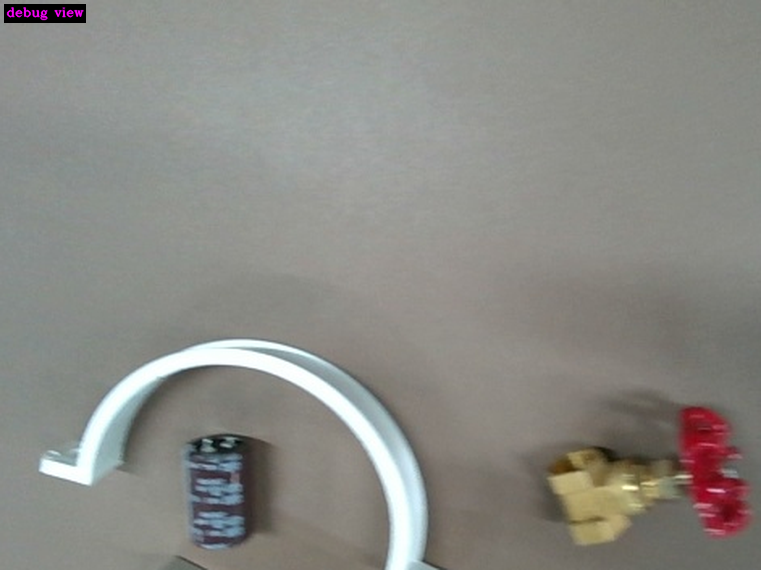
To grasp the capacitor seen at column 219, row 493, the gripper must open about 0.027 m.
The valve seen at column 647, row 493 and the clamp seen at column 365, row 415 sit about 0.120 m from each other.
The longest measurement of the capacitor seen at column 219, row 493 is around 0.051 m.
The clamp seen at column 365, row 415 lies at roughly 0.265 m from the camera.
